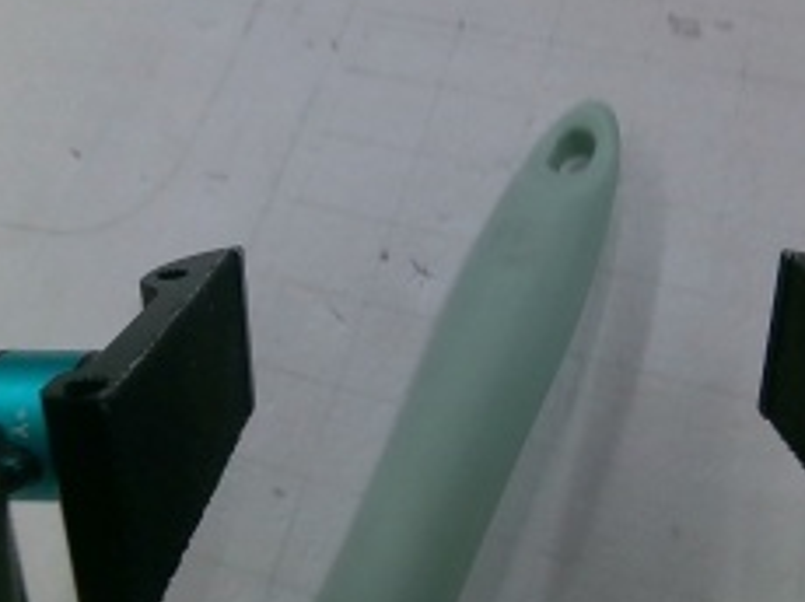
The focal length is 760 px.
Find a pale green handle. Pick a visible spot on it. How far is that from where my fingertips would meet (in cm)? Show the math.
Where the fingertips would meet: at (499, 309), depth ≈ 11.4 cm
Pale green handle: at (509, 320), depth ≈ 16.0 cm
Forward = object depth - fingertip depth = 16.0 - 11.4 = 4.6 cm
Right of the fingertips ≈ 0.6 cm
Down from the fingertips ≈ 0.5 cm
Straight-line distance = √(forward² + right² + down²) = √(4.6² + 0.6² + 0.5²) = 4.7 cm
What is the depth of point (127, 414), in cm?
7.2
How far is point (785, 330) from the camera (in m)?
0.101
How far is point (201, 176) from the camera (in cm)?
18.6
